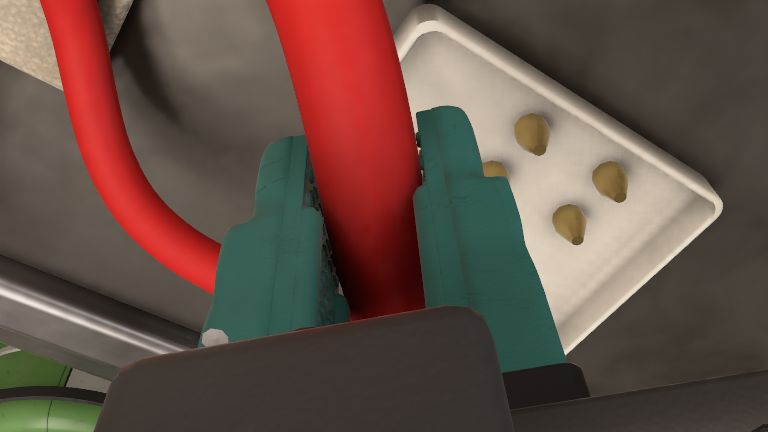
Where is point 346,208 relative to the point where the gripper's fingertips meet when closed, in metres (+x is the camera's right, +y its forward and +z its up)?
(-0.005, -0.031, -0.008)

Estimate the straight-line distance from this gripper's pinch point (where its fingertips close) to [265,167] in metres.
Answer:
0.027

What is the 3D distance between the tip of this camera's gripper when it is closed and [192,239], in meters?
0.156

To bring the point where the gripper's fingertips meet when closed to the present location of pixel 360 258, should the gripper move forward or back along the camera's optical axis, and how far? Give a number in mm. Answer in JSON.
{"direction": "back", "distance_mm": 27}

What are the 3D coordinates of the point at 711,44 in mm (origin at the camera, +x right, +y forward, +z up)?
(146, 319, 77)

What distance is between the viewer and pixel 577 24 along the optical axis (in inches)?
12.23

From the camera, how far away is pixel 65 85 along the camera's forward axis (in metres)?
0.279

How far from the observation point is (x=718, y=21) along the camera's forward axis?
1.026 feet

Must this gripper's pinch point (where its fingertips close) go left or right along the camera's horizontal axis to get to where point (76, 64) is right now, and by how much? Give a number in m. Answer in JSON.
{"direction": "left", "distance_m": 0.116}

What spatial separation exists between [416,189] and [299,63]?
3.0cm

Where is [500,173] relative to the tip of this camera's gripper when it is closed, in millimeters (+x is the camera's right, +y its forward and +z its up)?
(57, 180, 11)

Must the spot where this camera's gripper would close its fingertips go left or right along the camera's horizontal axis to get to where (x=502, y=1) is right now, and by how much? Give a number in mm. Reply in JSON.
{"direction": "right", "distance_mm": 52}

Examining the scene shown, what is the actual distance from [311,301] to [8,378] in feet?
2.980

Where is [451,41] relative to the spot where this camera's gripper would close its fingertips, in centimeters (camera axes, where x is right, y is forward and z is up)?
(3.1, 15.1, 6.7)

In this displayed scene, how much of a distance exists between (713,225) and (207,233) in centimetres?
26.7

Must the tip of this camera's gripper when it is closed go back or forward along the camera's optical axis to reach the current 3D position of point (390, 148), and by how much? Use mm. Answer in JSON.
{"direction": "back", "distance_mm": 33}

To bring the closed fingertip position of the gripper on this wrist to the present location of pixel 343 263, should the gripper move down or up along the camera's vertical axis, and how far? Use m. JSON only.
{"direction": "down", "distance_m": 0.018}

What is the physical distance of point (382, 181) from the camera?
0.412 feet

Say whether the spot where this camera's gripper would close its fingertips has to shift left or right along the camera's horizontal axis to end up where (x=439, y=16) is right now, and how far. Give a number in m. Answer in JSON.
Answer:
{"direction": "right", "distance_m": 0.024}

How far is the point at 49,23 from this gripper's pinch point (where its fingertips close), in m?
0.176
